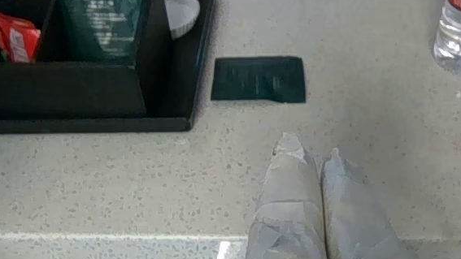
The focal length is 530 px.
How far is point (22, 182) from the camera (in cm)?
38.1
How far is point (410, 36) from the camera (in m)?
0.50
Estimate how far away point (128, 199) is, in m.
0.37
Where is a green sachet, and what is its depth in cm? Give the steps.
Position in the image: (258, 79)
Opposite edges: (212, 79), (305, 79)
Size in pixels = 305 - 212 = 93 px
Real size ≈ 8.1 cm
Depth = focal length * real size / size in pixels = 530 * 8.1 / 93 = 46.2 cm
